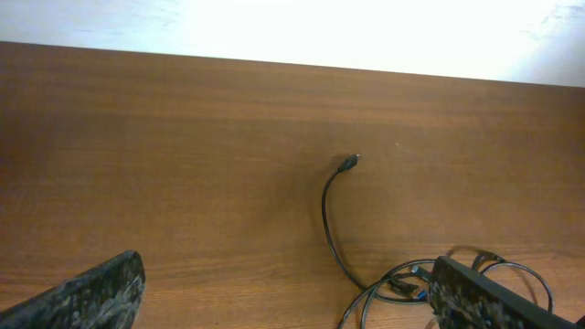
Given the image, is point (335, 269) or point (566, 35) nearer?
point (335, 269)

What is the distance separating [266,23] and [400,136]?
1.097 ft

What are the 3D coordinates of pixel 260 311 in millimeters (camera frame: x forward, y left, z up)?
(391, 44, -193)

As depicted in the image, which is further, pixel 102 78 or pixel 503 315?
pixel 102 78

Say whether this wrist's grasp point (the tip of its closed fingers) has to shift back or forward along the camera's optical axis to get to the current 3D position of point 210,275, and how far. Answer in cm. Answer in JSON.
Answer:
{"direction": "forward", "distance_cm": 30.6}

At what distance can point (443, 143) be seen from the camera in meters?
0.596

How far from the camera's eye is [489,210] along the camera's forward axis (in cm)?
53.6

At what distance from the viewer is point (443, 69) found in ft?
2.247

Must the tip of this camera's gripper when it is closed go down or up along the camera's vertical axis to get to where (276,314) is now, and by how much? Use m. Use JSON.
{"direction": "down", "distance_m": 0.165}

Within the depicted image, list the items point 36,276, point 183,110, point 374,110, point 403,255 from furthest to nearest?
point 374,110 → point 183,110 → point 403,255 → point 36,276

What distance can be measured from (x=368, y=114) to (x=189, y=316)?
46.5cm

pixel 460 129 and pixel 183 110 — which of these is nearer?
pixel 183 110

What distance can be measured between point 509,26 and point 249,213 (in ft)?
2.070

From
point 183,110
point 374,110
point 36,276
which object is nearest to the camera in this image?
point 36,276

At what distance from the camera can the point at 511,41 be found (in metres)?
0.626

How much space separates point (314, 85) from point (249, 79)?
5.28 inches

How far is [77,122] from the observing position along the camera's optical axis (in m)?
0.477

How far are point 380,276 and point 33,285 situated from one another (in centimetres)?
45.7

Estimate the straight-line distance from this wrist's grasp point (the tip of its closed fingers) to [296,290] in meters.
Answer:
0.346

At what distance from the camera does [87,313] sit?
0.068m

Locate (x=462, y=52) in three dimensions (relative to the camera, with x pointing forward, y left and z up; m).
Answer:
(0.642, -0.371, 0.246)

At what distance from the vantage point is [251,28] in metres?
0.551

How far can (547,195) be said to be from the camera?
22.82 inches

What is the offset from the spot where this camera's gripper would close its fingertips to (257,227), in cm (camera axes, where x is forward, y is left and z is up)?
(35.1, 5.3, -5.9)

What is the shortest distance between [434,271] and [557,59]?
0.867m

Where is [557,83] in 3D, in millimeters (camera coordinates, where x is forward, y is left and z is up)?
(761, -684, 211)

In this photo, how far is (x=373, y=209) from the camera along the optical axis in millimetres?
495
